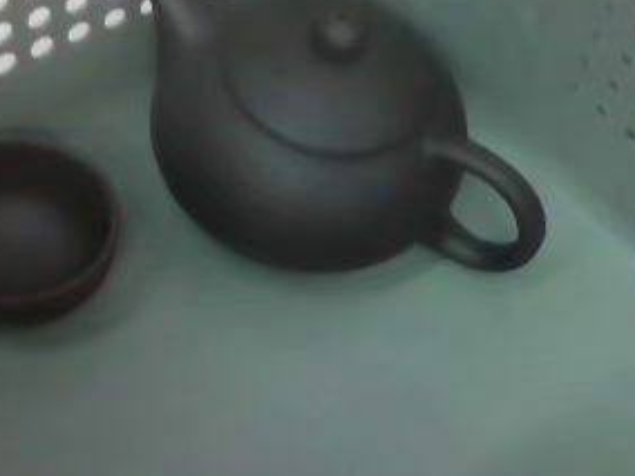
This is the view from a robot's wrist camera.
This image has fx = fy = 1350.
Pixel column 101, row 81 sits 36.2 cm from the camera.
Pixel column 446, row 434 lies at roughly 35.2 cm from the camera.
As the crow flies, pixel column 240, row 392 to pixel column 79, row 72 is 9.1 cm.
From the viewpoint of this photo, pixel column 72, row 454 is 33.7 cm away.
The camera's distance to pixel column 79, row 72 comes out to 35.6 cm.
